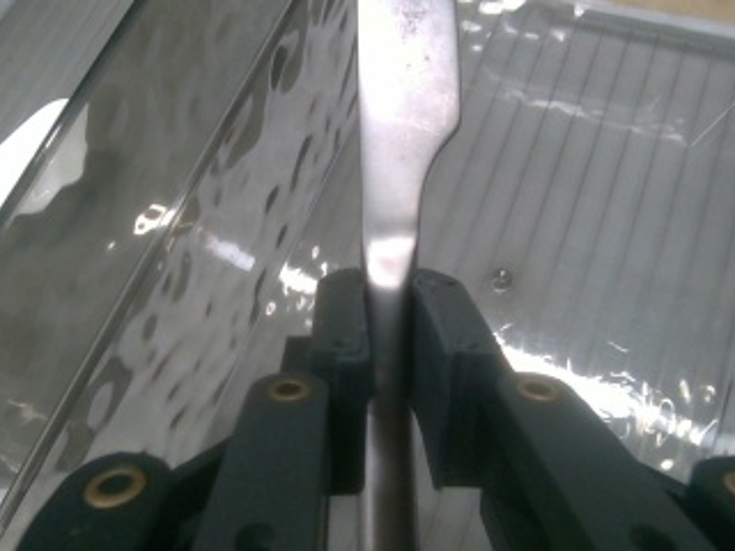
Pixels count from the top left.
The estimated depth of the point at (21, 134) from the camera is 8 in.
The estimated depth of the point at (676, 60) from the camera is 8 in.
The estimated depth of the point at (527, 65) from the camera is 8 in.
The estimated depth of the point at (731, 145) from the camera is 7 in.
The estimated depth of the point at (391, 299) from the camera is 4 in.
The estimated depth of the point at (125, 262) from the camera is 6 in.
